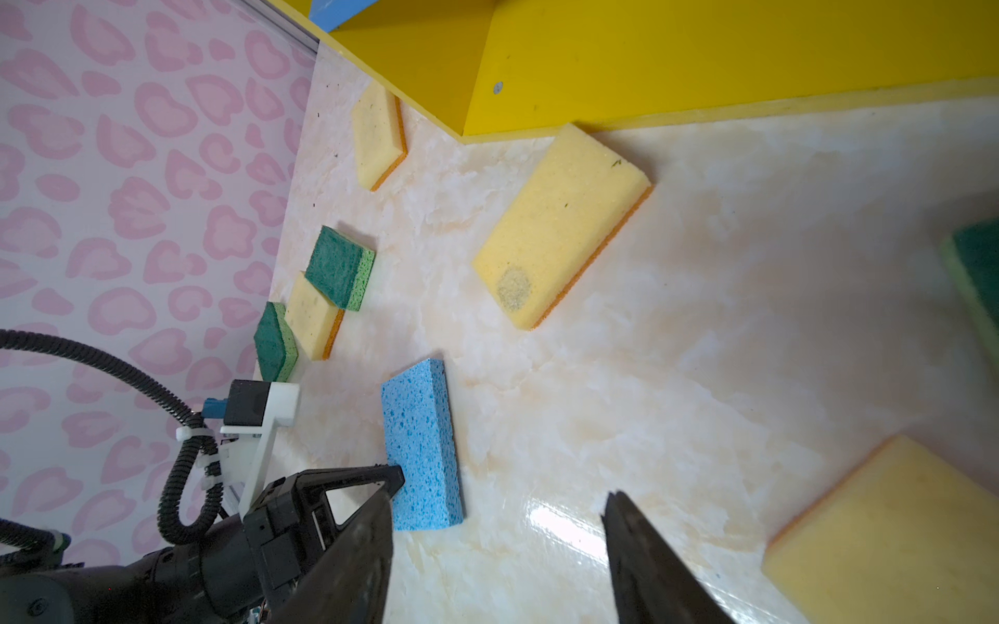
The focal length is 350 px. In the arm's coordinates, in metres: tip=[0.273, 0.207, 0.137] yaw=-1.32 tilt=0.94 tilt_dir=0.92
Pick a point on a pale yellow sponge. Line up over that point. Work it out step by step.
Pale yellow sponge: pixel (584, 191)
Spot straight below the gripper: (646, 453)
Offset right in the image ≈ -0.015 m
Offset up in the image ≈ 0.141 m
Image right, in the arm's axes = (cos(yaw), sin(yaw)) = (cos(-1.32), sin(-1.32)) = (0.248, -0.969)
Image up, in the arm's axes = (-sin(yaw), cos(yaw)) = (0.969, 0.248)
Move = offset right × image right + offset up × image up = -0.015 × (0.248, -0.969) + 0.141 × (0.969, 0.248) = (0.133, 0.050) m
New position = tip + move = (0.273, 0.207) + (0.133, 0.050) = (0.406, 0.257) m
Length of the move = √(0.133² + 0.050²) = 0.142 m
Already lined up (within 0.02 m)? 0.142 ≥ 0.02, so no
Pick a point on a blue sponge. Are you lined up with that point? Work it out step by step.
Blue sponge: pixel (414, 393)
Spot straight below the gripper: (646, 453)
Offset right in the image ≈ -0.184 m
Offset up in the image ≈ 0.032 m
Image right, in the arm's axes = (cos(yaw), sin(yaw)) = (cos(-1.32), sin(-1.32)) = (0.248, -0.969)
Image up, in the arm's axes = (-sin(yaw), cos(yaw)) = (0.969, 0.248)
Move = offset right × image right + offset up × image up = -0.184 × (0.248, -0.969) + 0.032 × (0.969, 0.248) = (-0.015, 0.186) m
New position = tip + move = (0.273, 0.207) + (-0.015, 0.186) = (0.258, 0.393) m
Length of the move = √((-0.015)² + 0.186²) = 0.187 m
Lined up (within 0.02 m)? 0.187 ≥ 0.02, so no
